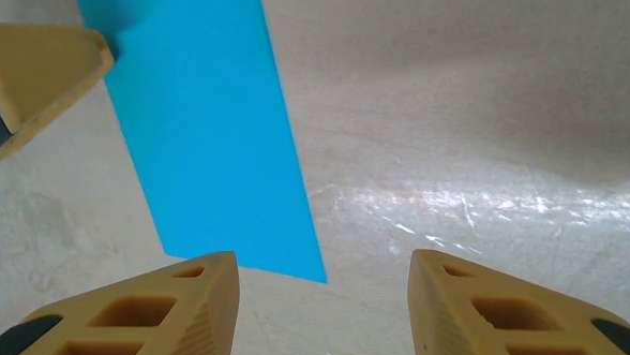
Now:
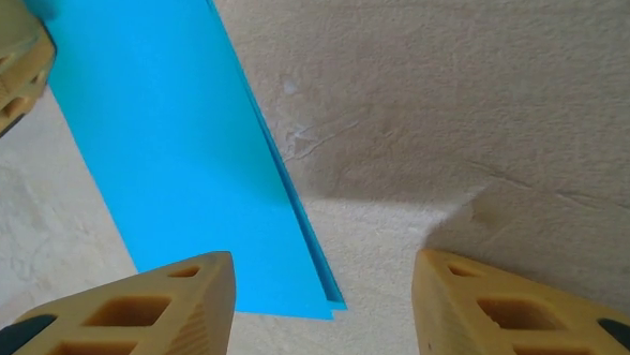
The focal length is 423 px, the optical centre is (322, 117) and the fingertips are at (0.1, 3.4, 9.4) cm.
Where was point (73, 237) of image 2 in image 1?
[101, 254]
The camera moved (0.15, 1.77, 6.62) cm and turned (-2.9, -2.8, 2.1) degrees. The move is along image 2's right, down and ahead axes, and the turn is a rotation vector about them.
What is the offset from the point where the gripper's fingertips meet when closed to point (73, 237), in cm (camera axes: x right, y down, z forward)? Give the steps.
In image 1: (101, 254)
Lens distortion: small
Corrected for the turn = (101, 254) rotated by (2.9, 2.8, -2.1) degrees = (134, 235)
Shift in x = 134 - 73 = 61 px
Pixels from centre = 134 - 322 = -188 px
Depth = (focal length · move right - pixels from centre · move ahead) / shift = (423 · 0.15 - (-188) · 6.62) / 61 = (63.45 - (-1244.56)) / 61 = 1308.01 / 61 = 21.4 cm
Right of the camera ≈ -12.8 cm
Down from the camera ≈ 6.1 cm
Offset = (right, down, depth) - fingertips = (-12.8, 6.1, 21.4) - (0.1, 3.4, 9.4) = (-12.9, 2.7, 12.0) cm
Between the fingers? no
